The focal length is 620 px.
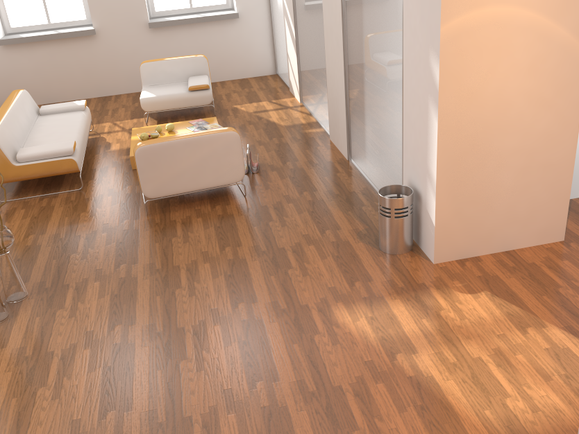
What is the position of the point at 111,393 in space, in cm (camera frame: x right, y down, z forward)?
(-98, 97, 338)

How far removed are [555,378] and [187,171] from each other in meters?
3.33

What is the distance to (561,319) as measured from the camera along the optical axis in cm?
364

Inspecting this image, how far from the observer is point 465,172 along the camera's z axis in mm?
4055

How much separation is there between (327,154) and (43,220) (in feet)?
9.28

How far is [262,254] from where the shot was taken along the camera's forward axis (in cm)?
463

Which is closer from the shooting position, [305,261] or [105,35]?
[305,261]

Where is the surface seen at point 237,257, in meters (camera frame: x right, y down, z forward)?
(-0.39, 0.31, 4.63)

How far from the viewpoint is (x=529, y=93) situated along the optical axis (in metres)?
3.90

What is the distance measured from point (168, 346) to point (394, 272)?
1605 millimetres

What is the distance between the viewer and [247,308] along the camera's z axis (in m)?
4.01

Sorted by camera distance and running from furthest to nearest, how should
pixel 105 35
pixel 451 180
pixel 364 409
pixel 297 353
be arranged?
pixel 105 35, pixel 451 180, pixel 297 353, pixel 364 409

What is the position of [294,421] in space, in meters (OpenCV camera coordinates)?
(0.02, 1.03, 3.08)

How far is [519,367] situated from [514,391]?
0.19m

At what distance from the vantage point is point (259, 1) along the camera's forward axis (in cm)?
929

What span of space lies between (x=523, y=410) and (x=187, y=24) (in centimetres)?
776

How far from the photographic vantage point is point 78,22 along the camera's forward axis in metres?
9.22

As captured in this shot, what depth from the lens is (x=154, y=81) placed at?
8238 millimetres

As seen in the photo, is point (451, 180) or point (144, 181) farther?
point (144, 181)

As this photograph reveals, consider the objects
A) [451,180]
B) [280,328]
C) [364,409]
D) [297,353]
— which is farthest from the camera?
[451,180]

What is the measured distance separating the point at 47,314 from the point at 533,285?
10.6 feet

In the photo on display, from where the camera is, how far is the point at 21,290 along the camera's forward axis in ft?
14.1

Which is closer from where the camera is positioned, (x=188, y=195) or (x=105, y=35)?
(x=188, y=195)
